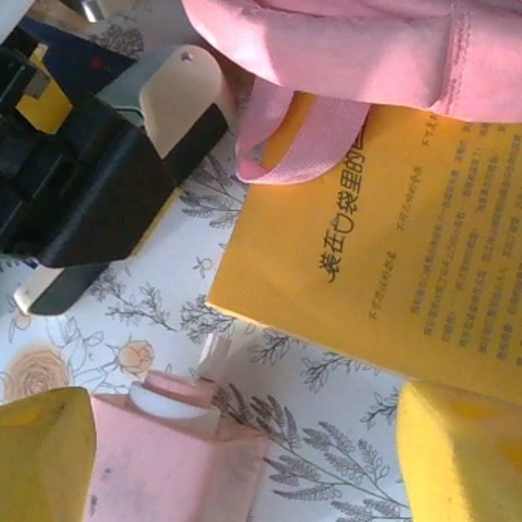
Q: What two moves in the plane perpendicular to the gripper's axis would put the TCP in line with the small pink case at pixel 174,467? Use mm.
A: left: 21, down: 91
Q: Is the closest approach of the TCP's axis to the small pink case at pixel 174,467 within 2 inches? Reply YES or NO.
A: NO
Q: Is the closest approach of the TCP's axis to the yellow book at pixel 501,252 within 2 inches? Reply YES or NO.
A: NO
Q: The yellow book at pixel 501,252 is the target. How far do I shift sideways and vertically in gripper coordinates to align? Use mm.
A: right: 109, down: 52
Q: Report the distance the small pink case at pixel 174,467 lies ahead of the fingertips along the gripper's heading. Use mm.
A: 64
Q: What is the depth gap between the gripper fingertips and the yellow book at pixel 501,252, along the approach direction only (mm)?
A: 135
